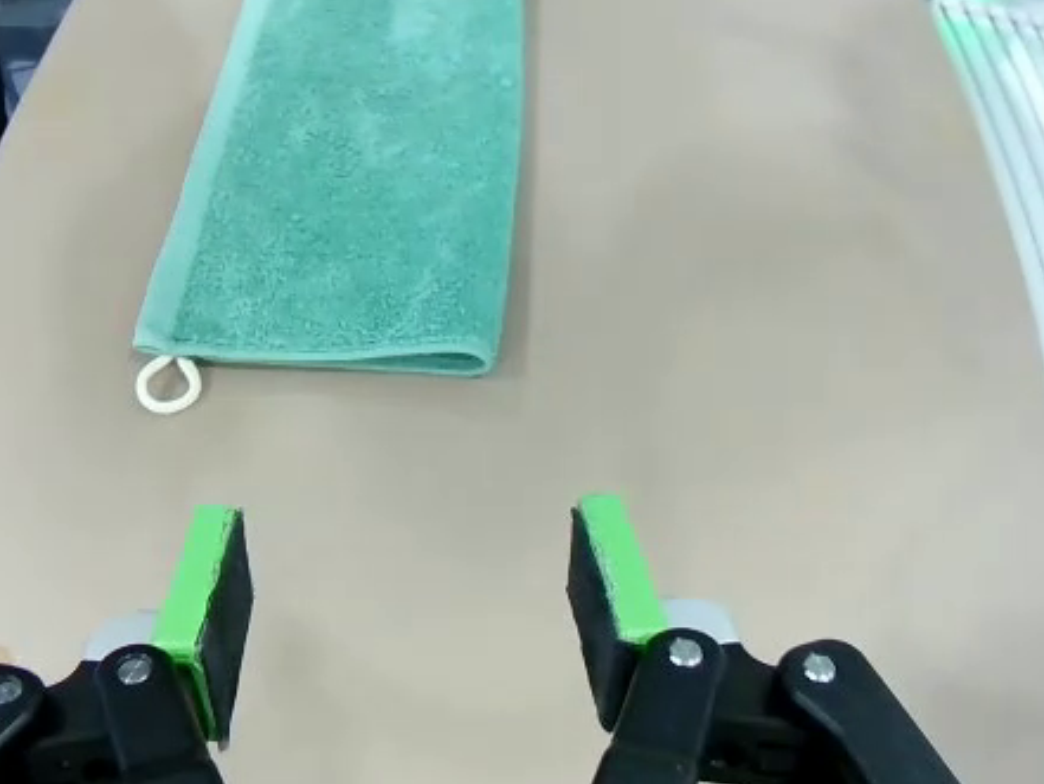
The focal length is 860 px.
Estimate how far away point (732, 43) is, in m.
0.477
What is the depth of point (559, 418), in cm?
36.9
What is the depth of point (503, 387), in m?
0.379
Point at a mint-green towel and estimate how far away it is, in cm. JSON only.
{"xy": [342, 230], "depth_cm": 42.2}
